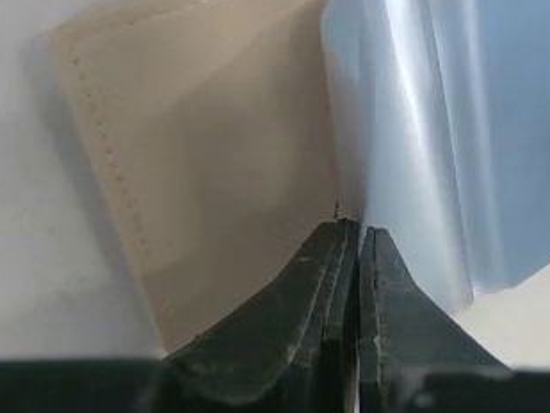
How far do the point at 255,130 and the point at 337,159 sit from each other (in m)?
0.022

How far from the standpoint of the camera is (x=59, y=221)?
0.455 feet

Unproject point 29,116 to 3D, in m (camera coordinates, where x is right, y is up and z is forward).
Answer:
(-0.043, 0.016, 0.129)

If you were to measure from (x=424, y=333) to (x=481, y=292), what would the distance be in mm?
114

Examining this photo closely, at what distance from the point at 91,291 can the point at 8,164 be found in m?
0.031

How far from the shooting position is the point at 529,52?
160 mm

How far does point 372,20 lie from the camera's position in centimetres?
14.3

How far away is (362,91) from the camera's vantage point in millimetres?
149

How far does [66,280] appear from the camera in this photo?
144mm

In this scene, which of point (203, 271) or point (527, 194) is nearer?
point (203, 271)

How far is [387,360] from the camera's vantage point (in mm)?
76

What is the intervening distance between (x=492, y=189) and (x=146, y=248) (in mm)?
85

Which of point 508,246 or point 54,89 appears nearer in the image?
point 54,89

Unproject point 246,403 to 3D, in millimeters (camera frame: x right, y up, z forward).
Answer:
(-2, -12, 43)

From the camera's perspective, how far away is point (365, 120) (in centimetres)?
15.2

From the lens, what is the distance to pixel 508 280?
0.187 meters

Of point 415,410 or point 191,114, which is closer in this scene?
point 415,410

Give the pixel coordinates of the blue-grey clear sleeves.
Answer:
(518, 98)
